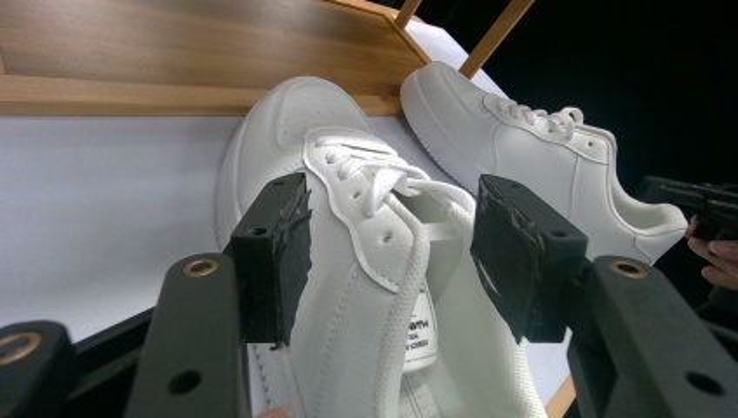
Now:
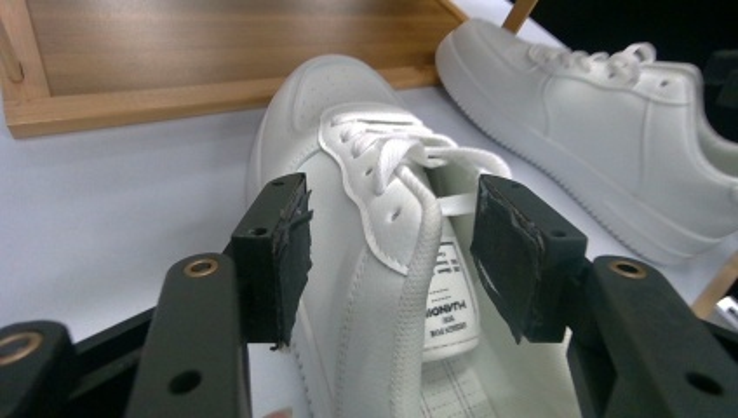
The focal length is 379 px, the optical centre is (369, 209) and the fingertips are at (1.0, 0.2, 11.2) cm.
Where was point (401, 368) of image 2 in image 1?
[386, 377]
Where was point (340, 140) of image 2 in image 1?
[325, 161]
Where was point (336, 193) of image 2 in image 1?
[322, 211]
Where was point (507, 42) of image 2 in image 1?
[466, 88]
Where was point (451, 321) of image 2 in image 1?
[415, 338]
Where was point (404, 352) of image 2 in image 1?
[390, 363]
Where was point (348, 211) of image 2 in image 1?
[337, 230]
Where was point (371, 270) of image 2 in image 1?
[360, 287]
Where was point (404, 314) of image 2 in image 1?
[392, 328]
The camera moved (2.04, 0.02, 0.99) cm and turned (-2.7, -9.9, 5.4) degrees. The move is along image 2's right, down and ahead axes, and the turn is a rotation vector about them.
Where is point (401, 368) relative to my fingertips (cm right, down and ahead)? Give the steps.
Match in image 1: (386, 377)
Lens distortion: small
Without the rotation = (386, 377) rotated by (2.7, 9.9, -5.4) degrees = (467, 355)
Parallax in x = 467 - 401 = 66 px
Pixels from centre = 467 - 369 = 98 px
Depth = (focal length · move right - pixels from centre · move ahead) / parallax = (379 · 2.04 - 98 · 0.99) / 66 = (773.16 - 97.02) / 66 = 676.14 / 66 = 10.2 cm
Right of the camera = (x - centre x) · depth / focal length = (401 - 369) · 10.2 / 379 = 0.9 cm
Down from the camera = (y - centre y) · depth / focal length = (368 - 209) · 10.2 / 379 = 4.3 cm
Offset = (right, down, depth) - fingertips = (0.9, 4.3, 10.2) - (1.0, 0.2, 11.2) = (-0.1, 4.1, -1.0) cm
Between the fingers? no
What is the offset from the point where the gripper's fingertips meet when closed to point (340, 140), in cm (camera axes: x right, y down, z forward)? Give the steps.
Match in image 1: (325, 161)
Lens distortion: small
Without the rotation = (325, 161) rotated by (2.7, 9.9, -5.4) degrees = (385, 144)
Parallax in x = 385 - 340 = 45 px
Pixels from centre = 385 - 369 = 16 px
Depth = (focal length · move right - pixels from centre · move ahead) / parallax = (379 · 2.04 - 16 · 0.99) / 45 = (773.16 - 15.84) / 45 = 757.32 / 45 = 16.8 cm
Right of the camera = (x - centre x) · depth / focal length = (340 - 369) · 16.8 / 379 = -1.3 cm
Down from the camera = (y - centre y) · depth / focal length = (140 - 209) · 16.8 / 379 = -3.1 cm
Offset = (right, down, depth) - fingertips = (-1.3, -3.1, 16.8) - (1.0, 0.2, 11.2) = (-2.3, -3.3, 5.6) cm
Between the fingers? no
